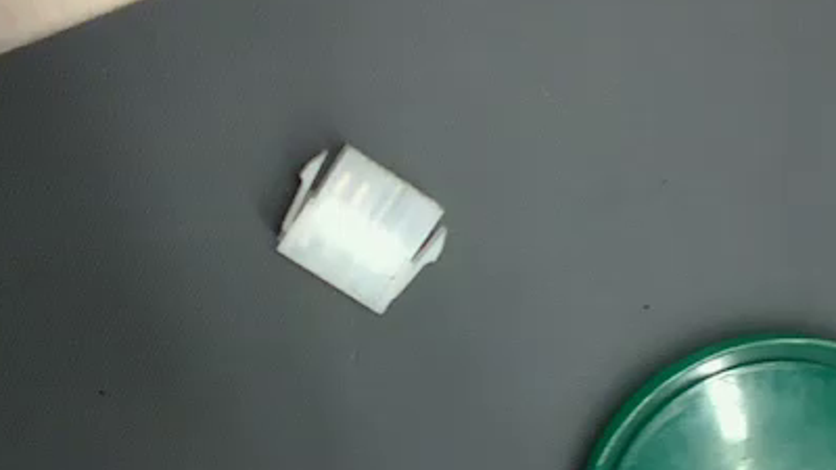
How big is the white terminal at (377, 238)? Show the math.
Physical size ≈ 2.8 cm
Edges: (299, 190), (423, 267)
Apparent size = √((423 - 299)² + (267 - 190)²) = 146 px
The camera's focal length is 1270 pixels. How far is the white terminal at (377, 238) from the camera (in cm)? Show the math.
Depth = focal length · physical size / apparent size = 1270 · 2.8 / 146 = 24.4 cm
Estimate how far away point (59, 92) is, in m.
0.24
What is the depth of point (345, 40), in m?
0.25
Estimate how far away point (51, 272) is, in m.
0.25
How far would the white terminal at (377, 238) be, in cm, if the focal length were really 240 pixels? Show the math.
Depth = focal length · physical size / apparent size = 240 · 2.8 / 146 = 4.6 cm
